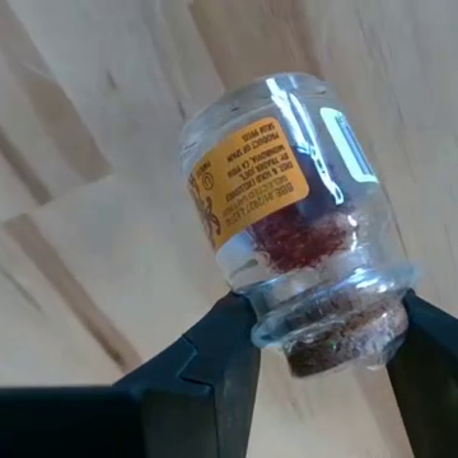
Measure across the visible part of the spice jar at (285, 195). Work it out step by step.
Real size ≈ 6.3 cm
Opposite edges: (239, 90), (360, 363)
Size in pixels = √((360 - 239)² + (363 - 90)²) = 299 px
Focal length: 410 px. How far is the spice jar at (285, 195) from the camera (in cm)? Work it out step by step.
Distance = focal length · real size / size in pixels = 410 · 6.3 / 299 = 8.6 cm
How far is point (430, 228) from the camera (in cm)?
16.3
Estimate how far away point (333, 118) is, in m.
0.10
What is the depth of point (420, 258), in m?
0.17
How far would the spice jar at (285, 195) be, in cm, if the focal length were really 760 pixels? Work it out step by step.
Distance = focal length · real size / size in pixels = 760 · 6.3 / 299 = 16.0 cm
